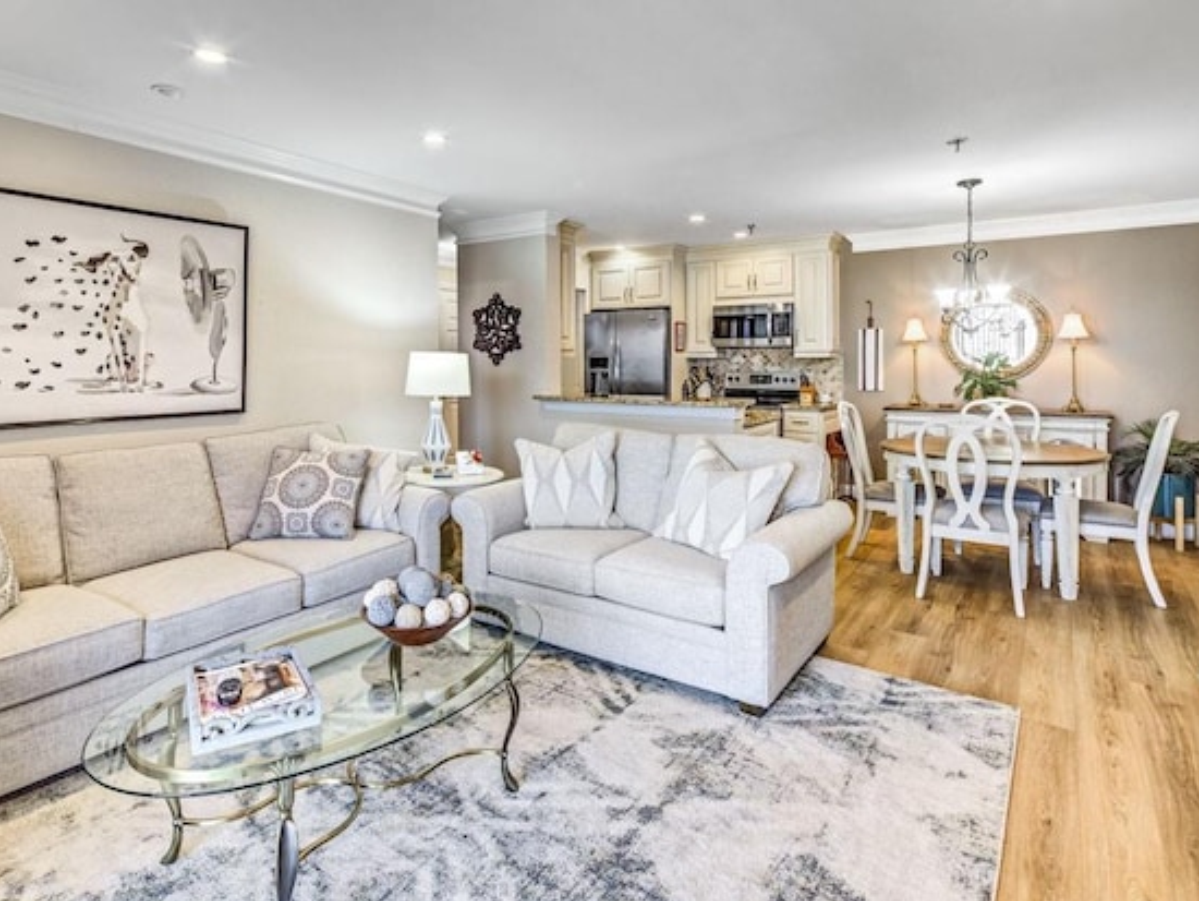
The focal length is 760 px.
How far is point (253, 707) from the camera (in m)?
1.807
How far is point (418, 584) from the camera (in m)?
2.236
